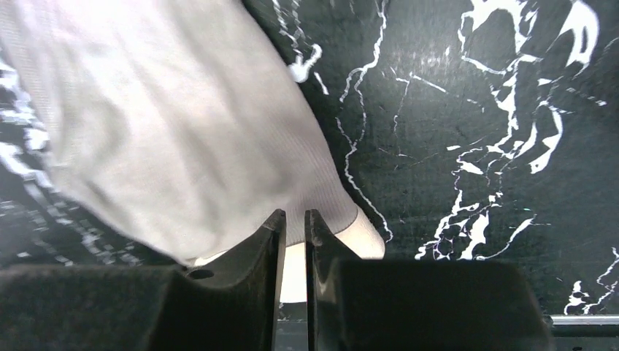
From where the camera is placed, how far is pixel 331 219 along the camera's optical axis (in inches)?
7.13

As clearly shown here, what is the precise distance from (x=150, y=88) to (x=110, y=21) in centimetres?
3.2

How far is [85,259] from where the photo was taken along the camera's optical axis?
251 mm

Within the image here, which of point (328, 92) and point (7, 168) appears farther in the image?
point (7, 168)

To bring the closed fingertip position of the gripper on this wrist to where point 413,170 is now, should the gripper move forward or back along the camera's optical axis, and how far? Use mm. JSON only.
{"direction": "forward", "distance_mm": 22}

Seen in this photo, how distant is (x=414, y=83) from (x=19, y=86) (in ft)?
0.671

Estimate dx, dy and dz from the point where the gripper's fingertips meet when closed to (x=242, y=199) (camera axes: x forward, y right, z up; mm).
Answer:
(33, -31, 6)

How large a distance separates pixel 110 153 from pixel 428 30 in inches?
6.63

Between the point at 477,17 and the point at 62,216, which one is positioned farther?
the point at 62,216

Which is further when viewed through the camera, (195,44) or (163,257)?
(163,257)

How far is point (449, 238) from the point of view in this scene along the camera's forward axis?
195 millimetres

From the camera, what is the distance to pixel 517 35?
5.09 inches

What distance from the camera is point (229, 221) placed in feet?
0.620

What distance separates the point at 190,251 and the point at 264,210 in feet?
0.188

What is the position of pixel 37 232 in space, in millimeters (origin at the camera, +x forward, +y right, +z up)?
(238, -207, -41)

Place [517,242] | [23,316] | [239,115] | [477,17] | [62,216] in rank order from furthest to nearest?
[62,216]
[517,242]
[239,115]
[477,17]
[23,316]

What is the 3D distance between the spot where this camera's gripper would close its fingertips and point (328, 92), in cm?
6.1

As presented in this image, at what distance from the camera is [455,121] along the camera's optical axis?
0.153 meters

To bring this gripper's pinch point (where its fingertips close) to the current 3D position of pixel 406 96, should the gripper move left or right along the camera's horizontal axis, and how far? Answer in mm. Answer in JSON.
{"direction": "right", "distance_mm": 54}

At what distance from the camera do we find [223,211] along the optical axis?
7.29 inches

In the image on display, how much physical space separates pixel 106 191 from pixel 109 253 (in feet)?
0.300

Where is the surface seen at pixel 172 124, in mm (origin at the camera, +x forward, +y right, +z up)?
(162, -70, 28)

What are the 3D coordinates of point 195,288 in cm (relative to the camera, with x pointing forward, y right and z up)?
(4.2, -1.5, -1.5)

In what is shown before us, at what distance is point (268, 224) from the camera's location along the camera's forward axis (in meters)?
0.121

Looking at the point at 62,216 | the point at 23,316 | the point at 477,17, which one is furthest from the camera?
the point at 62,216

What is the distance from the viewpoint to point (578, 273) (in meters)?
0.200

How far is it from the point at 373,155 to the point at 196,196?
0.101 metres
